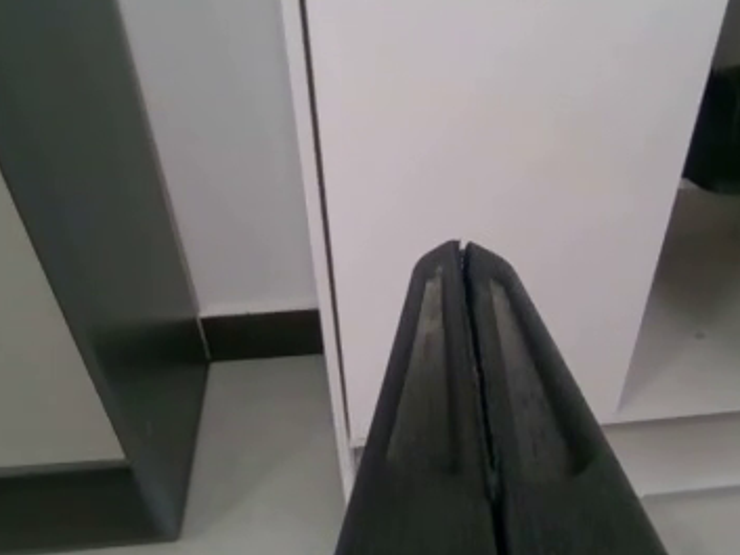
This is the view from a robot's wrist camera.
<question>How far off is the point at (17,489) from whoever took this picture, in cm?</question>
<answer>73.0 centimeters</answer>
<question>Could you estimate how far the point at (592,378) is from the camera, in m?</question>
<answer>0.615 meters</answer>
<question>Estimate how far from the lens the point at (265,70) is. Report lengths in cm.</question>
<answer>72.4 centimeters</answer>
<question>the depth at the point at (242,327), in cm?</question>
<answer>92.6 centimeters</answer>
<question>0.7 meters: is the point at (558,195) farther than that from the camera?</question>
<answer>No</answer>
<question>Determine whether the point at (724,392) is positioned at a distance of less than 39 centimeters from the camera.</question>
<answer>No</answer>
